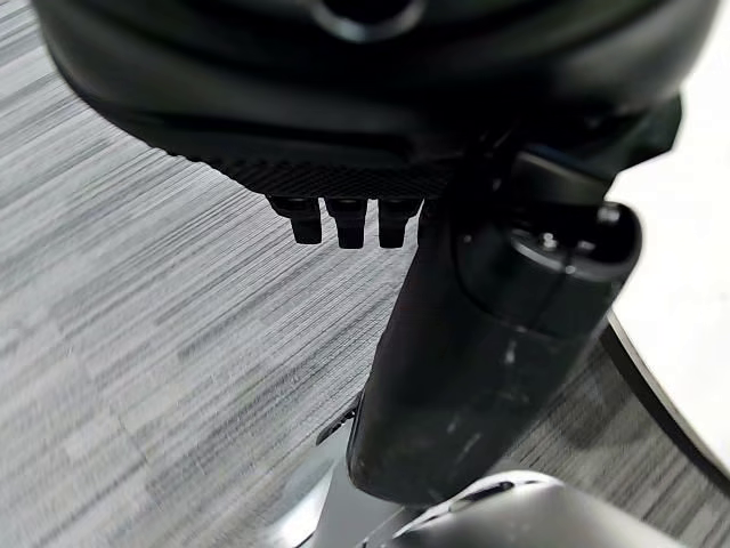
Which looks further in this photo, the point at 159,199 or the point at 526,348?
the point at 159,199

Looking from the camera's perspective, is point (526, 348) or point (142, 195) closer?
point (526, 348)

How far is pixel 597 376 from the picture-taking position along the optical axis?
0.651m

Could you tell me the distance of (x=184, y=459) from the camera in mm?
567

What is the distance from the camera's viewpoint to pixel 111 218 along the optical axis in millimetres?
674

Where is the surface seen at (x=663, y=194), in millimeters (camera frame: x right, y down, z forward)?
(230, -78, 282)

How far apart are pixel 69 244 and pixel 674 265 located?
909mm

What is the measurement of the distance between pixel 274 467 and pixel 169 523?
0.176 meters

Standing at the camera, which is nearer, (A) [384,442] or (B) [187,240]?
(A) [384,442]

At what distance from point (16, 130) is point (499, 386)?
43.09 inches

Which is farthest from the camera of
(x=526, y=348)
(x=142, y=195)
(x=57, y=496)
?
(x=142, y=195)

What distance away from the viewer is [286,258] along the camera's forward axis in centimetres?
66.9

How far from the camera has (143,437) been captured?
0.572 m

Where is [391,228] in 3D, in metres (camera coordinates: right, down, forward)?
(0.004, -0.025, 0.142)

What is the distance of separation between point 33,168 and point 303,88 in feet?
3.216

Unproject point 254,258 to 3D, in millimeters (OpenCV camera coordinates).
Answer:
(-245, -60, 665)

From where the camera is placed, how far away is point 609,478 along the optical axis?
23.86 inches

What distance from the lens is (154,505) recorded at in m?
0.548

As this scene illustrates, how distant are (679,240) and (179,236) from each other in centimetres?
74.5

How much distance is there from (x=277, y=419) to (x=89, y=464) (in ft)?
0.997

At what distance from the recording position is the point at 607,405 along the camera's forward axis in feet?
2.096

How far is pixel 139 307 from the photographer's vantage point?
24.74 inches

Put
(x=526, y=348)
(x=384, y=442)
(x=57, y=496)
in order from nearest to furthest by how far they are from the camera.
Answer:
(x=526, y=348) → (x=384, y=442) → (x=57, y=496)
